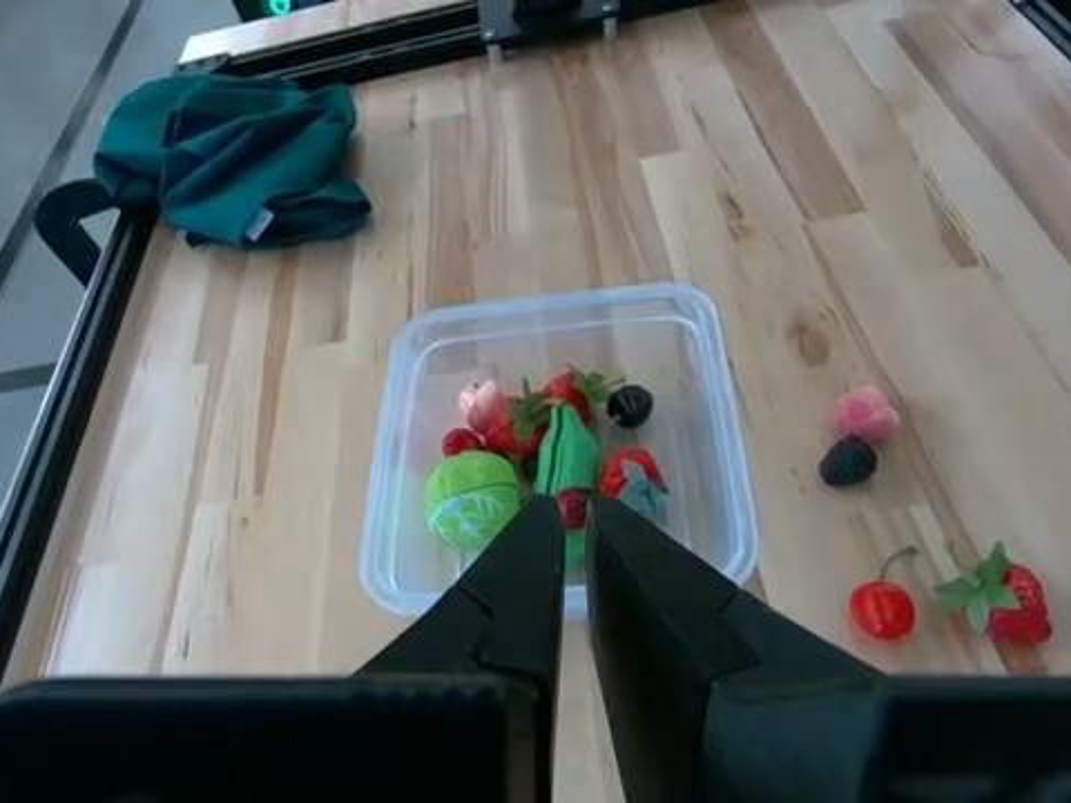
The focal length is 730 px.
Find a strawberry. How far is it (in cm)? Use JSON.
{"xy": [996, 592], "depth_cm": 30.3}
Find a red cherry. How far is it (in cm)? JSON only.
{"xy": [460, 442], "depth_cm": 39.3}
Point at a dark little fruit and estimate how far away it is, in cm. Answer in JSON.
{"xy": [630, 402], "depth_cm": 39.1}
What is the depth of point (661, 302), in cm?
43.7
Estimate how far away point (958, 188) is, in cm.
46.9
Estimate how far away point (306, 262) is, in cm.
53.2
